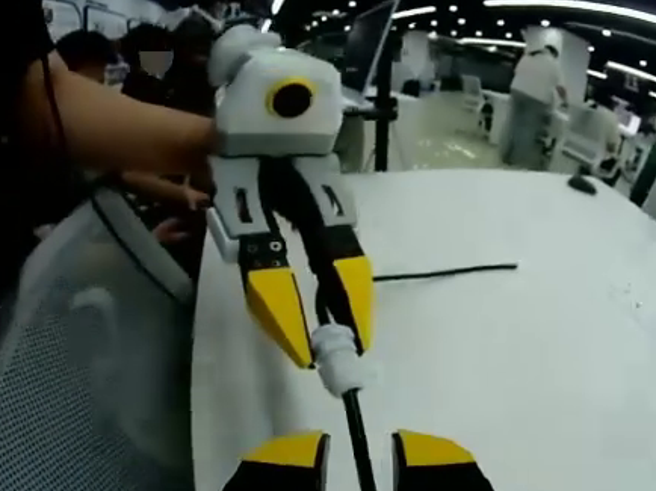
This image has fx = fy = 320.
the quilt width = quilt not visible
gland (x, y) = (339, 352)
